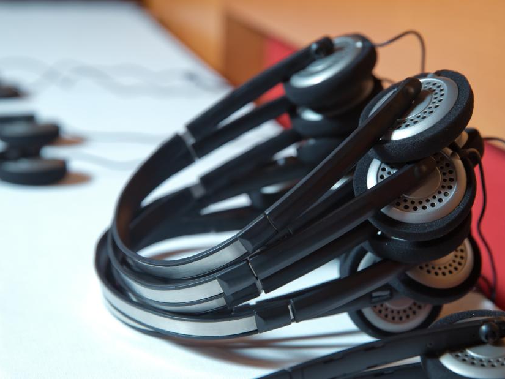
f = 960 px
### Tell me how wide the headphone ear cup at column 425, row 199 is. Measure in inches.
1.9 inches

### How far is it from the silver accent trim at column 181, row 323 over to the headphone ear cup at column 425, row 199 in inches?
4.7 inches

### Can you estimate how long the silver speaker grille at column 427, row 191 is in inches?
1.6 inches

